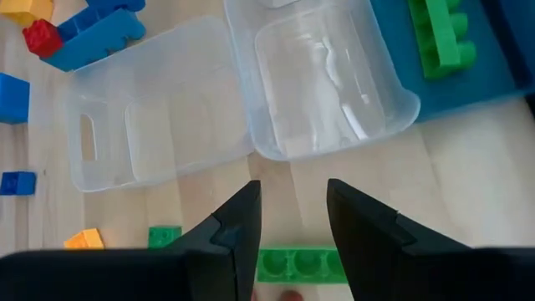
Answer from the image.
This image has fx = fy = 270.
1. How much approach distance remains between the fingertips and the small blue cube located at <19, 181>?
230mm.
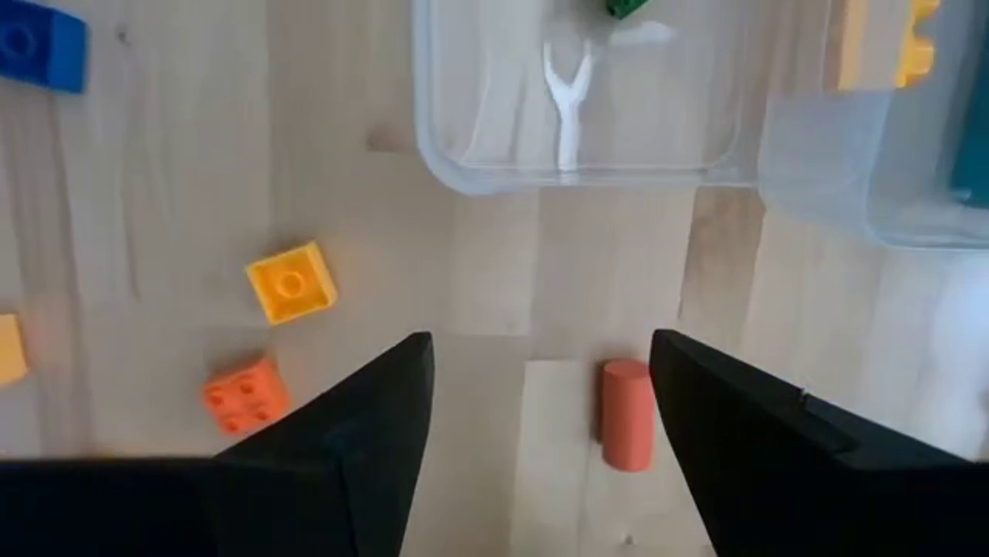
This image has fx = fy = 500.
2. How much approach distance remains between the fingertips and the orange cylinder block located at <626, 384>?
150mm.
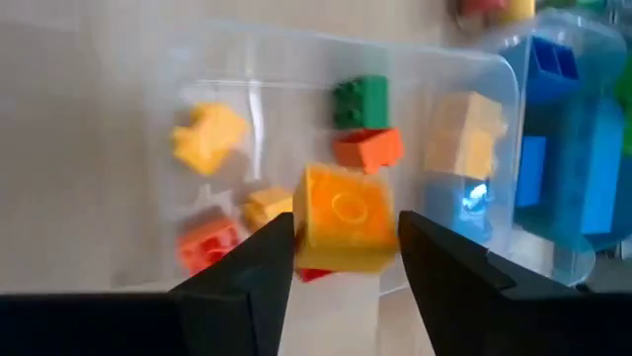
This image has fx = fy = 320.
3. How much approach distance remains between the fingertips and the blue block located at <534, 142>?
189mm.
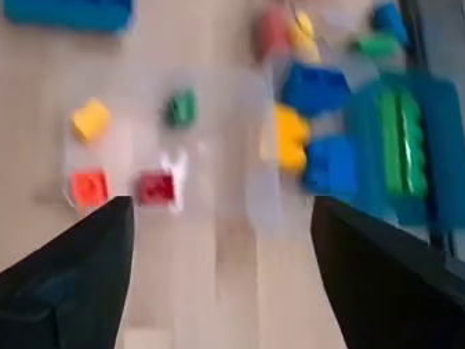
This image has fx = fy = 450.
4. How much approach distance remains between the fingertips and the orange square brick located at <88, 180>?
295mm.
